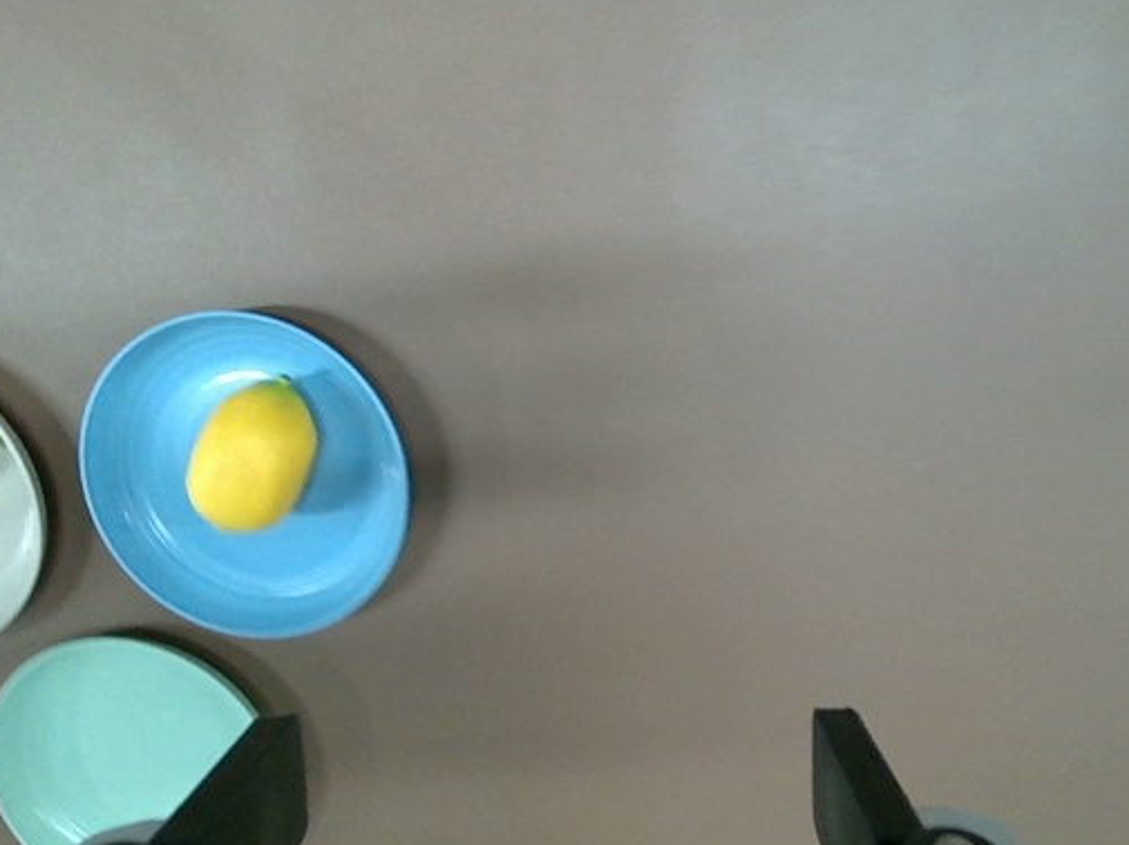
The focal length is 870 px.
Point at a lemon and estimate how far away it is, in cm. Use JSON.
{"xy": [251, 459], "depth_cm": 45.8}
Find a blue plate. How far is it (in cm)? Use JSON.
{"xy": [291, 577], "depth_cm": 53.5}
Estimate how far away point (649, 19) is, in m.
0.46
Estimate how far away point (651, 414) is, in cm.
50.5
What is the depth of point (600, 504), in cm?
52.0
